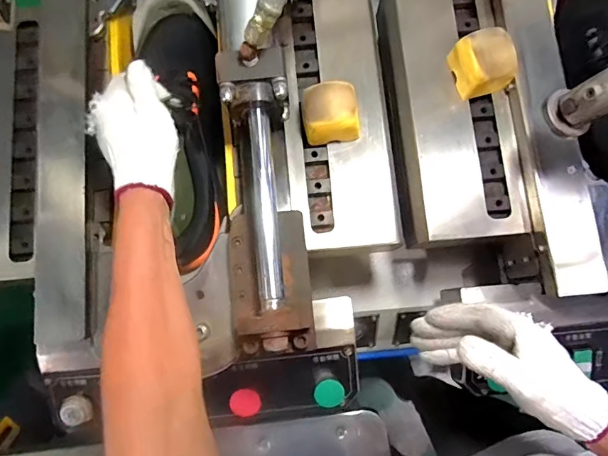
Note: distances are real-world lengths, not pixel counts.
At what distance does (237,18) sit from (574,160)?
1.325ft

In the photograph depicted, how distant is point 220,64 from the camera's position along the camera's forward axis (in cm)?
42.2

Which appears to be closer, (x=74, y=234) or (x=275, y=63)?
(x=275, y=63)

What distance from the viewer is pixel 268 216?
425 mm

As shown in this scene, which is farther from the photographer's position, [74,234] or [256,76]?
[74,234]

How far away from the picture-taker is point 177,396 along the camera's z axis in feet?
1.107

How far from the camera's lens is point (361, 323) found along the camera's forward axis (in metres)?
0.743

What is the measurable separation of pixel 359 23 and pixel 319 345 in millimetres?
423

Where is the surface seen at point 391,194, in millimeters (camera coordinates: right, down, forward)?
(106, -40, 512)

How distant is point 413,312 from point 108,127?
0.535 metres

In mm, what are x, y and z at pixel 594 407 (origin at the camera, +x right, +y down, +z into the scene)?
(248, 153, 362)

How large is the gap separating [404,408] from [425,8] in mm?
1127

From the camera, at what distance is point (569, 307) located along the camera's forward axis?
0.572 metres

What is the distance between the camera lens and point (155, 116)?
1.350ft

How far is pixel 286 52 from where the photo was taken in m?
0.541

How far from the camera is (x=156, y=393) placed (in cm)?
32.7

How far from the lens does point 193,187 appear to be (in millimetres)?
495

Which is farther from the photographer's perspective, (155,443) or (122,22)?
(122,22)

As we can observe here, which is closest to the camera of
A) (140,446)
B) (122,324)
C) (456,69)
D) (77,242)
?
(140,446)

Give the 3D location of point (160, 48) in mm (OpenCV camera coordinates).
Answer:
(-188, -236, 557)

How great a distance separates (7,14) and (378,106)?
16.73 inches

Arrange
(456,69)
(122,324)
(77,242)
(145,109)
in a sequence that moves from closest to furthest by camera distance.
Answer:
1. (122,324)
2. (145,109)
3. (77,242)
4. (456,69)

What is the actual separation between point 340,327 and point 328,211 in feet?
0.546
